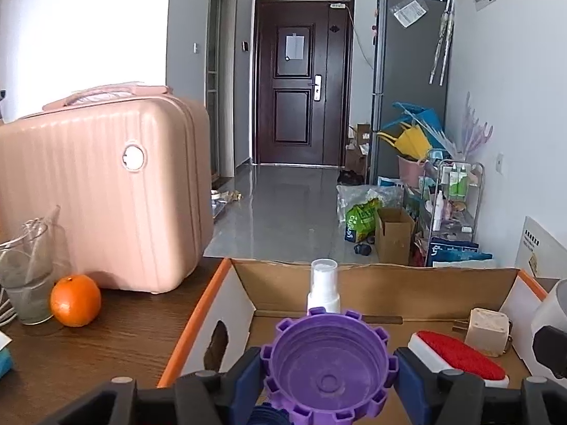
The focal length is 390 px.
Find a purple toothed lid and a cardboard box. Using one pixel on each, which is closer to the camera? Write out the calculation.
Purple toothed lid: pixel (331, 370), depth ≈ 14.9 cm
Cardboard box: pixel (394, 224), depth ≈ 218.2 cm
Comparison: 14.9 < 218.2
Closer to the camera: purple toothed lid
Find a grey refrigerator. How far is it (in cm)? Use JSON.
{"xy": [405, 51], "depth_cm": 253.8}
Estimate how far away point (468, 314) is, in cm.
42.4
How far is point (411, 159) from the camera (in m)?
2.537
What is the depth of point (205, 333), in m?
0.295
